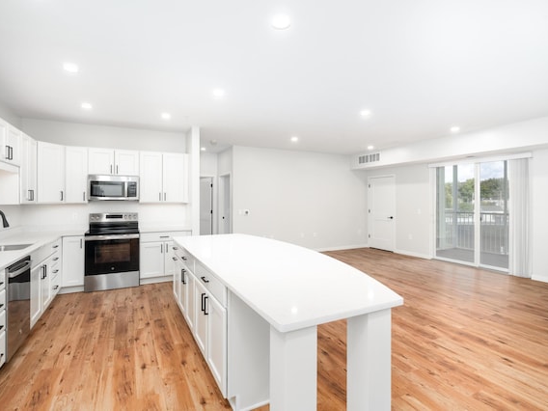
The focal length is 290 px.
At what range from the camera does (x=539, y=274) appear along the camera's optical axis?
4.95 meters

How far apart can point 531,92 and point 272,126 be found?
3.40 metres

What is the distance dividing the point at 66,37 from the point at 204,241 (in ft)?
7.04

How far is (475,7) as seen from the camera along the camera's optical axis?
1.95 metres

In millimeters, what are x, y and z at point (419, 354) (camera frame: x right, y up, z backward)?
(1268, -1303, -2557)

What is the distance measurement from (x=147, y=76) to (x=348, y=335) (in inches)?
118

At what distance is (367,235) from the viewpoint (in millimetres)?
8364

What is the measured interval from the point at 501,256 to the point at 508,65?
458 centimetres

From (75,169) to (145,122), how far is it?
1.27m

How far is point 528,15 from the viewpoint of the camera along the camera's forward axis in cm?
205

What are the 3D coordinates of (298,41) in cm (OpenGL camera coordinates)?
(20, 132, -232)

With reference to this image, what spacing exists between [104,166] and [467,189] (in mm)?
6866

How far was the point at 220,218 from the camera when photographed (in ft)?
24.8

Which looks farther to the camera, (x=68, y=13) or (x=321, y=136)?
(x=321, y=136)

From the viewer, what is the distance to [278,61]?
2.66 meters

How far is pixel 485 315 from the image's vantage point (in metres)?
3.46

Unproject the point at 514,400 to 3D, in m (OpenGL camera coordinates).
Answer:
(1.62, -1.32, -1.99)

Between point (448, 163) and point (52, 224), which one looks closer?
point (52, 224)

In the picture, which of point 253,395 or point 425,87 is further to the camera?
point 425,87

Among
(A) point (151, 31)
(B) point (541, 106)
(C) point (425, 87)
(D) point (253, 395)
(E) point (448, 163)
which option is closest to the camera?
(D) point (253, 395)

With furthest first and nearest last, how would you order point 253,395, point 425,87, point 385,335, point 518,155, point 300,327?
point 518,155, point 425,87, point 253,395, point 385,335, point 300,327

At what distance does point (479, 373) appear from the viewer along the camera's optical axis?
7.51 ft

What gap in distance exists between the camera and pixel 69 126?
463cm
